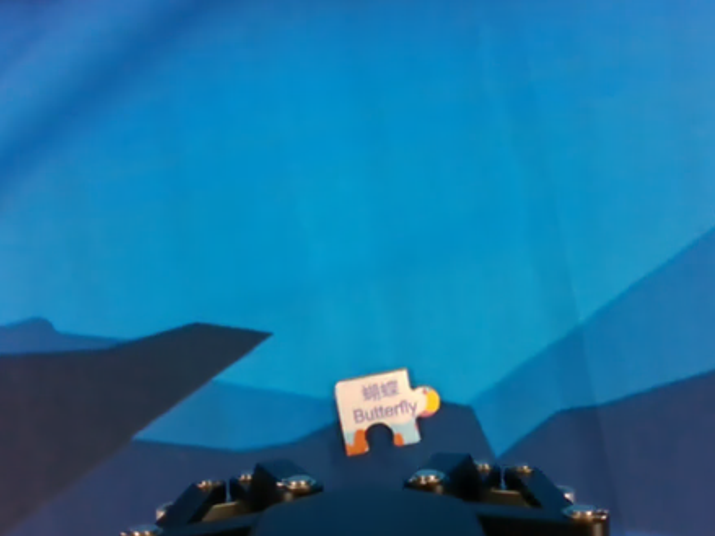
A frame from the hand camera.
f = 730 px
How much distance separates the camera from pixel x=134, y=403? From the viewpoint of this photo, pixel x=134, y=403 is 29.1cm away.
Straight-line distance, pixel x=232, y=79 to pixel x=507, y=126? The distance separating pixel x=232, y=79 and pixel x=507, y=126 is roughly 10.6cm.
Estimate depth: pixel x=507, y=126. Looking through the camera, pixel x=507, y=126 is about 28.1cm away.
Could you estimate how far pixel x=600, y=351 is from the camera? Seen from the camera, pixel x=600, y=351 lies at a depth of 28.9cm.
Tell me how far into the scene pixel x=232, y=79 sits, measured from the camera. The photo places pixel x=232, y=79 at a depth of 28.0cm.
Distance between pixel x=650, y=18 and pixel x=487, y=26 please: Pixel x=650, y=18 and pixel x=487, y=26 are 6.1cm apart.
